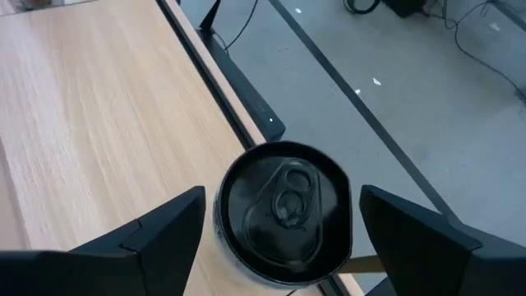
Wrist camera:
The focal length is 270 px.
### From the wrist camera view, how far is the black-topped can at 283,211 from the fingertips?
0.008 m

